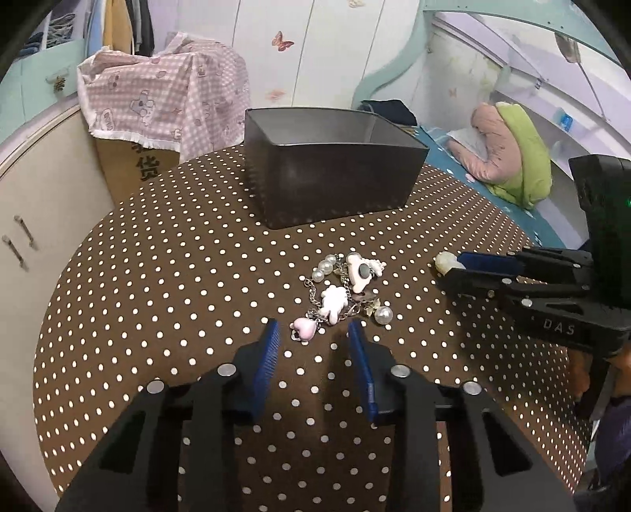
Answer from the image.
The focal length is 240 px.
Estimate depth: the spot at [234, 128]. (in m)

~0.980m

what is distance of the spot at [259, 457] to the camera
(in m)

~0.086m

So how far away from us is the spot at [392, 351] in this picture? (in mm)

~133mm

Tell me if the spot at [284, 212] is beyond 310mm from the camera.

nope

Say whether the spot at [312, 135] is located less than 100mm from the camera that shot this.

nope

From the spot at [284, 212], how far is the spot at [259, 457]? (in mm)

~156mm

